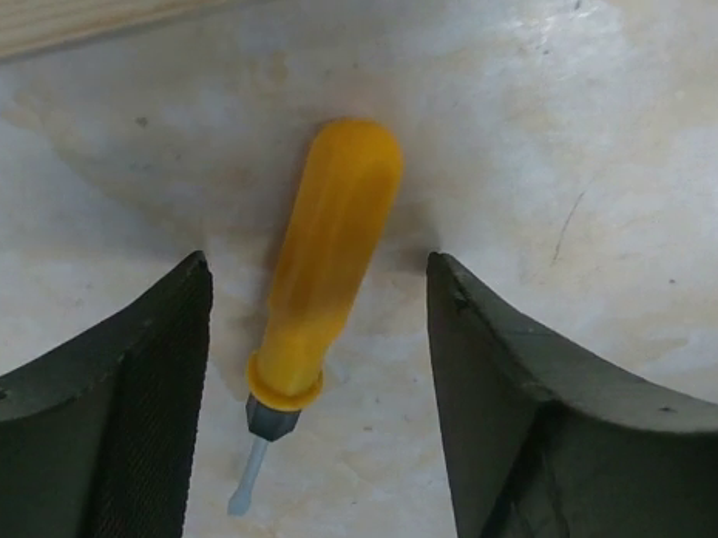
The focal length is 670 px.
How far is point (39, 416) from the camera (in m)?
0.065
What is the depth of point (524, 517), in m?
0.077
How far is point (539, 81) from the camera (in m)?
0.124
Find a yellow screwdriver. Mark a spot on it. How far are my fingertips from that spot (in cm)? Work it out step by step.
Where the fingertips would meet: pixel (321, 272), depth ~ 14.9 cm
Yellow screwdriver: pixel (335, 201), depth ~ 13.1 cm
Forward = object depth - fingertip depth = 13.1 - 14.9 = -1.8 cm
Right of the fingertips ~ 0.3 cm
Down from the fingertips ~ -1.6 cm
Distance = sqrt(forward**2 + right**2 + down**2) = sqrt((-1.8)**2 + 0.3**2 + (-1.6)**2) = 2.4 cm
